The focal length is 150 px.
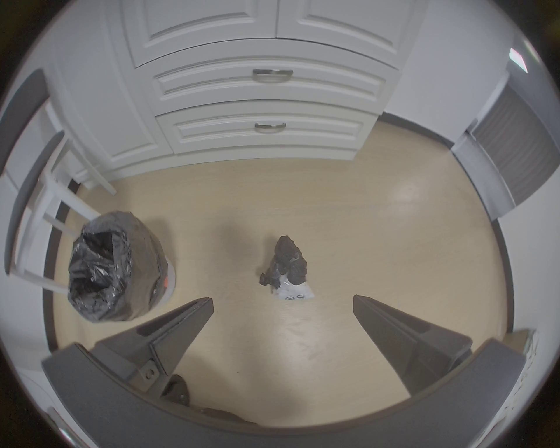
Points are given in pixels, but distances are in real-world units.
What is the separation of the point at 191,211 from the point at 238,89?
0.430 meters

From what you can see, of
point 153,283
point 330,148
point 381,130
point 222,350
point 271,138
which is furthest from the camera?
point 381,130

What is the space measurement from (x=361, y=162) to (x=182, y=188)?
0.836m

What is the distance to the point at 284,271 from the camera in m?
0.323

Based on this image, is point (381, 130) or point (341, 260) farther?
point (381, 130)

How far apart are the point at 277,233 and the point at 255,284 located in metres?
0.174

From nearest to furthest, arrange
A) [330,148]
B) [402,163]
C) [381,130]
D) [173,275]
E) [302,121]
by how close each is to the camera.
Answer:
[173,275] < [302,121] < [330,148] < [402,163] < [381,130]

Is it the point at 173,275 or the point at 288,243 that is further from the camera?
the point at 173,275

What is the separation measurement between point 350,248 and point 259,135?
0.518 m

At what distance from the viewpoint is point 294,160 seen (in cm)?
63.2

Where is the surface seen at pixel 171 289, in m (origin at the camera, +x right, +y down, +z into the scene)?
(-0.323, 0.193, 0.367)

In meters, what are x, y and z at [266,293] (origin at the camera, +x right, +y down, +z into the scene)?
(-0.038, 0.198, 0.412)

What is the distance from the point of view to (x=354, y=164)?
0.662 metres

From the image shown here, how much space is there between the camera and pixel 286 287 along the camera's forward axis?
1.181ft

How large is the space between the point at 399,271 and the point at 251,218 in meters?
0.573

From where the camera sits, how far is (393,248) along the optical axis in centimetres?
49.4

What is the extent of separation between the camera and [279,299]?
0.407 metres

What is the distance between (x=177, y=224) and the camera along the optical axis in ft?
1.574

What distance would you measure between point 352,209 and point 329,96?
407mm

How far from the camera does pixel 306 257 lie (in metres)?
0.462

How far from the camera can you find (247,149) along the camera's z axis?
569 mm

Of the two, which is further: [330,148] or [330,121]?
[330,148]

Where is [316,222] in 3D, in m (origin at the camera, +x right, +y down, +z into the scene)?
(0.125, -0.007, 0.516)
